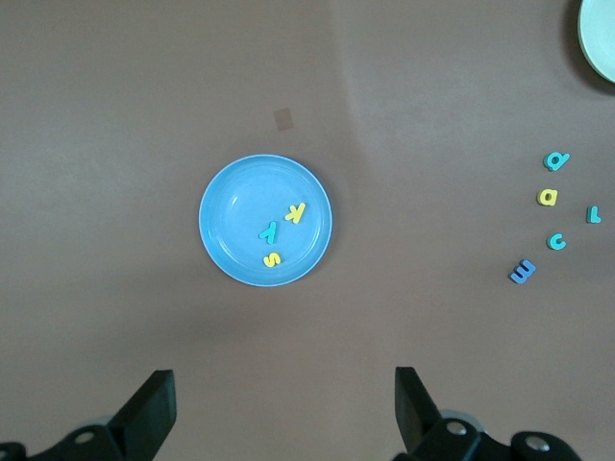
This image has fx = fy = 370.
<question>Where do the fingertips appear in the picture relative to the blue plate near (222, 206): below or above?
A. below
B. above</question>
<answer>A</answer>
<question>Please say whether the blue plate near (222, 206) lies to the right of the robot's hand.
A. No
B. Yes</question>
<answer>A</answer>
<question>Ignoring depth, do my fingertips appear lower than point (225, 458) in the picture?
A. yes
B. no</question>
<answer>B</answer>
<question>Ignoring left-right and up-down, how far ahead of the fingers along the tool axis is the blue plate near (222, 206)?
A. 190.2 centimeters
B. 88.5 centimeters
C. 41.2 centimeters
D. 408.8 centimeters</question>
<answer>C</answer>
